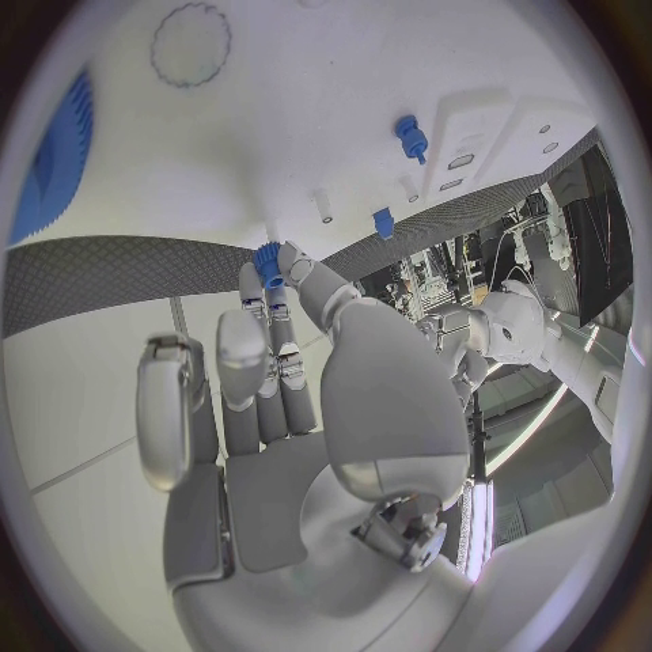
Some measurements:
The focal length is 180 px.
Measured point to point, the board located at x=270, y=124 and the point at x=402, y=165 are 102 millimeters apart.
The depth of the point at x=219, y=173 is 71 millimeters.
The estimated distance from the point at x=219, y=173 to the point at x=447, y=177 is 184 millimeters.
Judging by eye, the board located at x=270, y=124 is 59 millimeters from the camera.
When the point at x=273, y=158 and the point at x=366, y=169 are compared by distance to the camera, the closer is the point at x=273, y=158.
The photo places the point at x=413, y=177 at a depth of 126 millimeters.
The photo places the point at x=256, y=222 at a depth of 127 millimeters.
